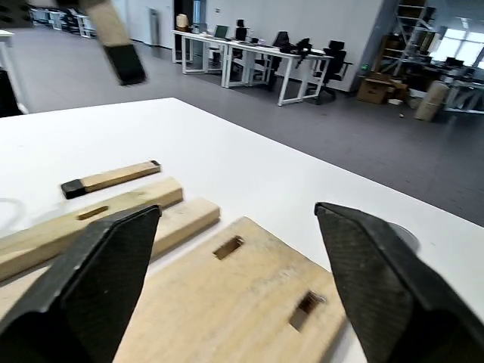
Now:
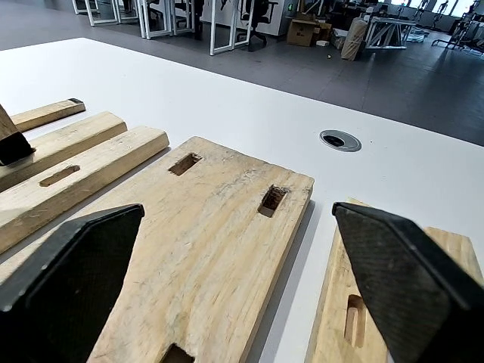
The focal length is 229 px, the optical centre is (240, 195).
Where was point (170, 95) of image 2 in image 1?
[232, 162]
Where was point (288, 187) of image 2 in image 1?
[326, 295]
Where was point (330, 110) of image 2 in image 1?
[389, 196]
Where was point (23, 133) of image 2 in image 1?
[107, 188]
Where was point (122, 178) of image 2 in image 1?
[174, 247]
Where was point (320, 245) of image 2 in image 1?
out of view
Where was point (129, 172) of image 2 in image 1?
[181, 240]
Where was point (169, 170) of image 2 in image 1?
[214, 253]
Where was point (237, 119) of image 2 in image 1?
[289, 195]
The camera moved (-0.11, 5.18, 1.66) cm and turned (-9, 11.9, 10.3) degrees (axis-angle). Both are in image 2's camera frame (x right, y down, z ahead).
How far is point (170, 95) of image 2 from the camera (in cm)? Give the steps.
Match in image 1: (232, 162)
Lens distortion: small
Without the rotation = (232, 162) rotated by (9, -11.9, -10.3) degrees = (173, 129)
Disparity in y = 129 - 95 = 34 px
Pixels from centre = 129 - 195 = -66 px
Depth = (focal length · move down - pixels from centre · move ahead) / disparity = (229 · 5.18 - (-66) · 1.66) / 34 = (1186.22 - (-109.56)) / 34 = 1295.78 / 34 = 38.1 cm
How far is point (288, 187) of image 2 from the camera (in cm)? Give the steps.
Match in image 1: (326, 295)
Lens distortion: small
Without the rotation = (326, 295) rotated by (9, -11.9, -10.3) degrees = (284, 239)
Disparity in y = 239 - 187 = 52 px
Pixels from centre = 239 - 195 = 44 px
Depth = (focal length · move down - pixels from centre · move ahead) / disparity = (229 · 5.18 - 44 · 1.66) / 52 = (1186.22 - 73.04) / 52 = 1113.18 / 52 = 21.4 cm
